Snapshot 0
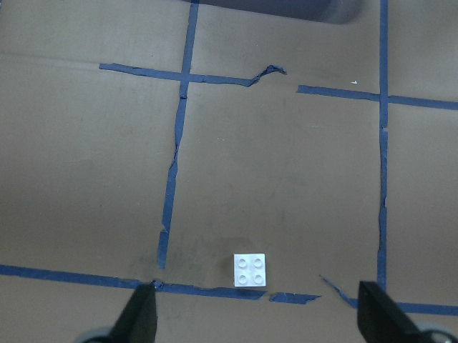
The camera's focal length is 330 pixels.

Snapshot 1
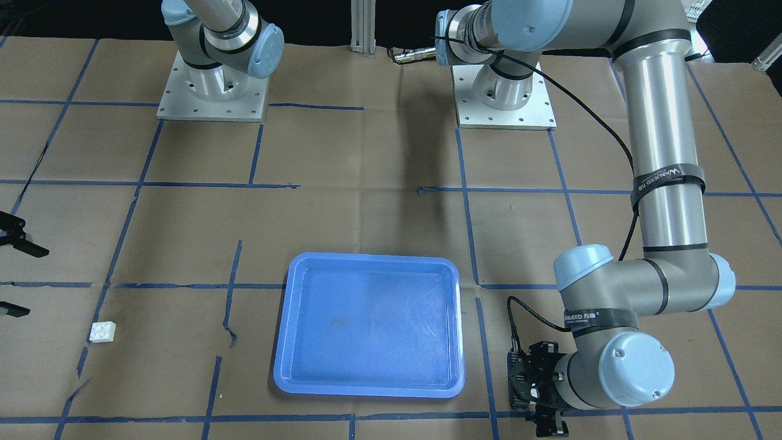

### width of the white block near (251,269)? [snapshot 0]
3.3 centimetres.

